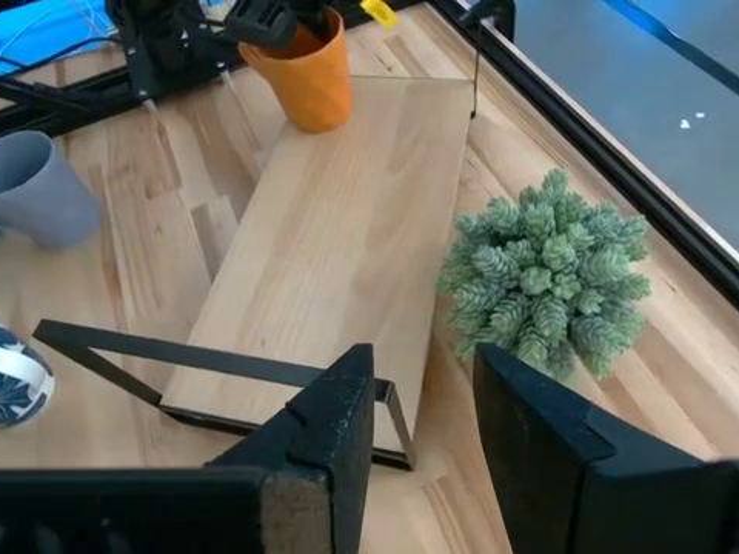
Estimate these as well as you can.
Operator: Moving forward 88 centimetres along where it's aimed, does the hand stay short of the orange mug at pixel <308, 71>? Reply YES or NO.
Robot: NO
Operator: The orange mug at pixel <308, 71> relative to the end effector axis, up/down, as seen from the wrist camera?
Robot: up by 7.2 centimetres
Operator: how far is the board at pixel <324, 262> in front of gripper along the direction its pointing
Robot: 31.9 centimetres
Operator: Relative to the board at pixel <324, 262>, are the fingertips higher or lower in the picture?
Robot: lower
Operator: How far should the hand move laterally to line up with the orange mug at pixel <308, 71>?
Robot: left by 7.8 centimetres
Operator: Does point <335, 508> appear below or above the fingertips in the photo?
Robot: below
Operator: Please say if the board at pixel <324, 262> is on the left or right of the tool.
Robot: left
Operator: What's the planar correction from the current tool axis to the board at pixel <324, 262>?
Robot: left by 6.1 centimetres, then down by 8.6 centimetres
